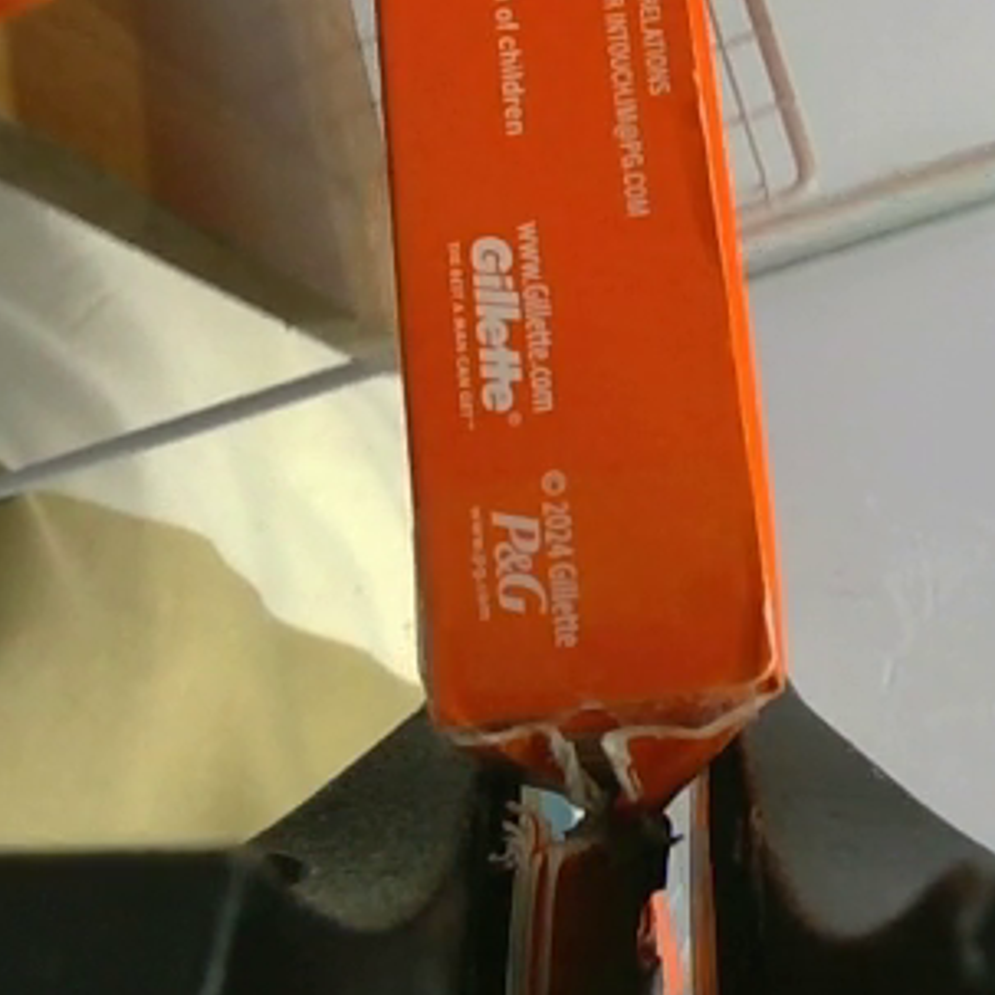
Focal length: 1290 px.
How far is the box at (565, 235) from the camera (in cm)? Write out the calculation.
Actual span ≈ 2.3 cm
Edges: (396, 248), (734, 223)
Apparent span = √((734 − 396)² + (248 − 223)²) = 339 px
Depth = focal length × actual span / apparent span = 1290 × 2.3 / 339 = 8.8 cm
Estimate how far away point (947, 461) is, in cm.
75.5
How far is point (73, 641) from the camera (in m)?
0.23
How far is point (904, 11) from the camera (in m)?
0.62
